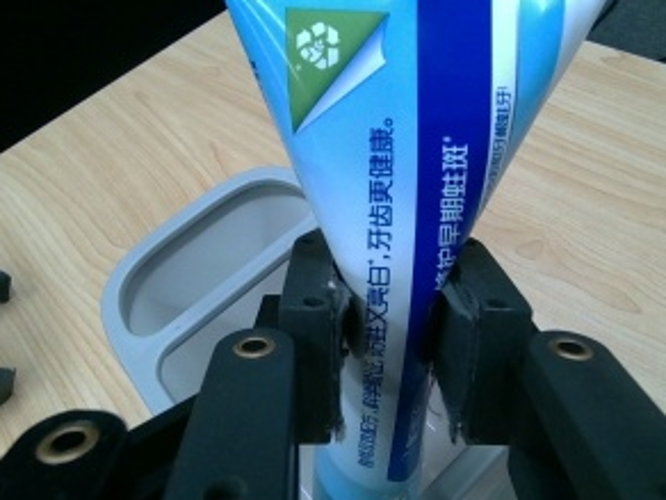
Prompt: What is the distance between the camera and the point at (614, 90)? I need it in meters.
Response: Roughly 0.317 m.

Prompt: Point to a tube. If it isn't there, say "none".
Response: (409, 126)

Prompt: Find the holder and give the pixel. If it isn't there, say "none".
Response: (190, 277)

